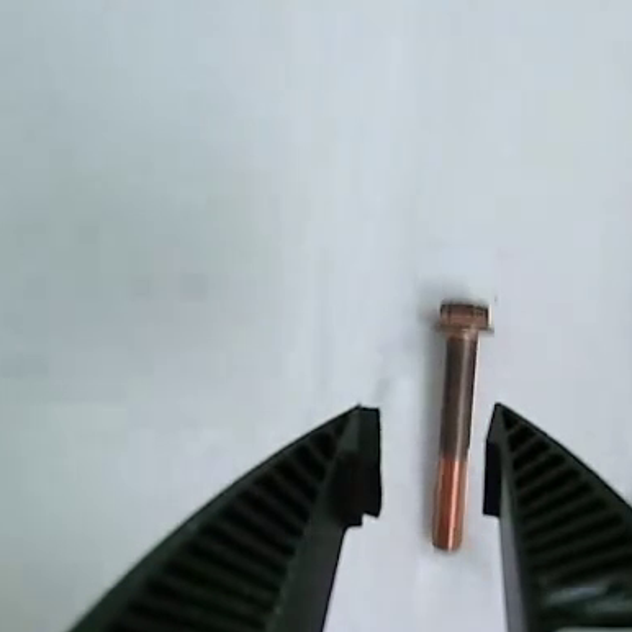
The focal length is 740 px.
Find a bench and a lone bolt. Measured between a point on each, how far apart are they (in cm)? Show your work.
Bench: pixel (138, 179), depth ≈ 25.0 cm
Lone bolt: pixel (459, 375), depth ≈ 22.8 cm
Offset in the image plane ≈ 12.5 cm
Depth offset = 25.0 - 22.8 = 2.2 cm
Distance = √(offset in the image plane² + depth offset²) = √(12.5² + 2.2²) = 12.7 cm
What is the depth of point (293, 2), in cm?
25.7
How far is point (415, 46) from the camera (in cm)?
25.4
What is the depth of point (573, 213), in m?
0.24
